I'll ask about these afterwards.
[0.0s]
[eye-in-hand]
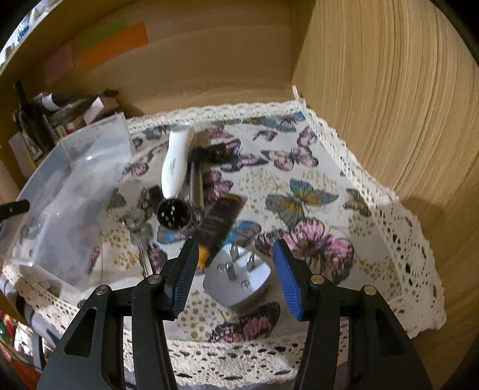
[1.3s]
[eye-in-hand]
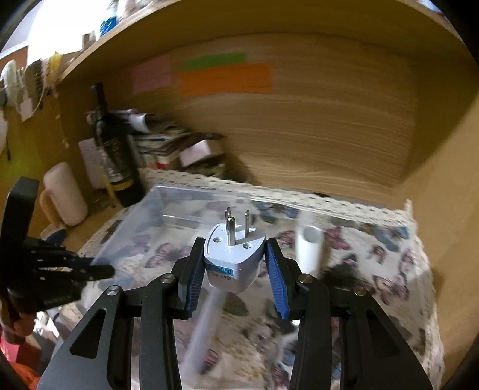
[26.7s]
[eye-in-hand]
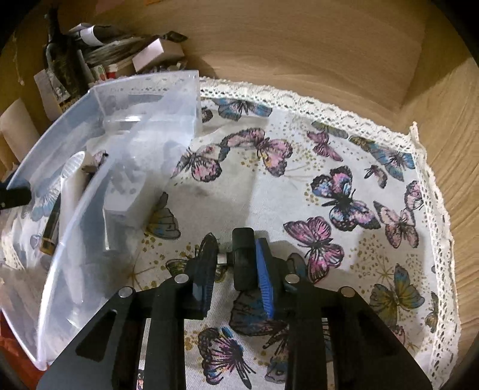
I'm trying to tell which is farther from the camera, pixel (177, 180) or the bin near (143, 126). pixel (177, 180)
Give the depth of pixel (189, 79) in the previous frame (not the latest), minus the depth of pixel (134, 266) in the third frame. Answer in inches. 9.1 inches
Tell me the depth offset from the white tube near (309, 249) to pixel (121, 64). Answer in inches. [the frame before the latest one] 4.0 inches
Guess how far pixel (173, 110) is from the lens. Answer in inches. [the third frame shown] 5.4 inches
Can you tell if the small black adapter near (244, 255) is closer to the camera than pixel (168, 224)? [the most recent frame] yes
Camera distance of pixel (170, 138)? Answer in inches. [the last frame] 5.9 inches
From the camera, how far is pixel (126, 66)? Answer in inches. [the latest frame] 9.2 inches
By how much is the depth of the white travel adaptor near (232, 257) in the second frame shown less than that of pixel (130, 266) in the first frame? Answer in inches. 1.9 inches
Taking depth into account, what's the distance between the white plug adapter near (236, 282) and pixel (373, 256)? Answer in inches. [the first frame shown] 4.5 inches
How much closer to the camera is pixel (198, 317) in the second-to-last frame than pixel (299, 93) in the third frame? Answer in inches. 3.8 inches
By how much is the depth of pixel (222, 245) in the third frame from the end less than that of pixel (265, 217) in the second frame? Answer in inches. 6.7 inches
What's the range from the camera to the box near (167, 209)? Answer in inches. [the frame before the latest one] 12.4 inches
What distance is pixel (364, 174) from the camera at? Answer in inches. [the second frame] 12.9 inches
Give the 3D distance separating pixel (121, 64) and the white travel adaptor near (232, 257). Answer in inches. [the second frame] 21.6 inches
